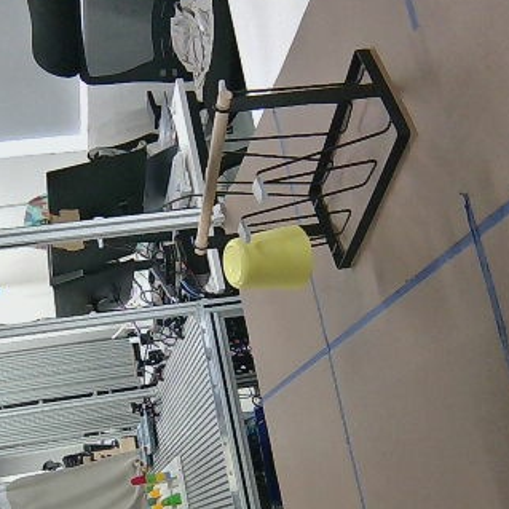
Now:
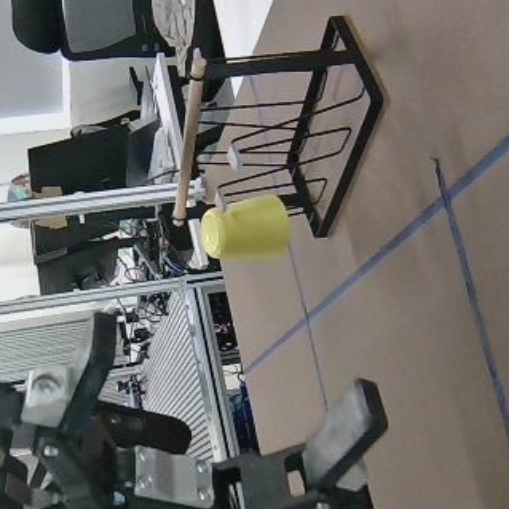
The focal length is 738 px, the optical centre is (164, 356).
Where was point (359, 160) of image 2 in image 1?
[385, 192]
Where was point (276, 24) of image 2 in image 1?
[300, 55]
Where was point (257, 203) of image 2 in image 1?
[280, 234]
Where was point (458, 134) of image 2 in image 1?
[489, 171]
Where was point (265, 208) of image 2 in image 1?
[288, 239]
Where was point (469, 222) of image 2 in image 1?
[500, 259]
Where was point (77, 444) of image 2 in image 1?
moved
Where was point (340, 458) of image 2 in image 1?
moved
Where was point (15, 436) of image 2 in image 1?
moved
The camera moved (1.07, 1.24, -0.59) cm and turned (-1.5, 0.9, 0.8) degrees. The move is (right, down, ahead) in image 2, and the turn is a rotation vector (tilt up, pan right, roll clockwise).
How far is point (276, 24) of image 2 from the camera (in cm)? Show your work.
In image 1: (300, 55)
Lens distortion: small
With the camera's turn undone = (300, 55) rotated by (1.5, -0.9, -0.8) degrees = (285, 31)
Parallax in x = 285 − 276 = 9 px, too small to triangulate
Estimated depth ≈ 97.1 cm
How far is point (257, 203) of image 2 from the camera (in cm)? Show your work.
In image 1: (280, 234)
Lens distortion: small
With the camera's turn undone = (280, 234) rotated by (1.5, -0.9, -0.8) degrees = (267, 213)
Parallax in x = 267 − 257 = 10 px
Pixels from centre = 267 − 164 = 103 px
Depth = (focal length × move right − pixels from centre × move ahead) ÷ parallax = (738 × 1.07 − 103 × (-0.59)) ÷ 10 = (789.66 − (-60.77)) ÷ 10 = 850.43 ÷ 10 = 85.0 cm
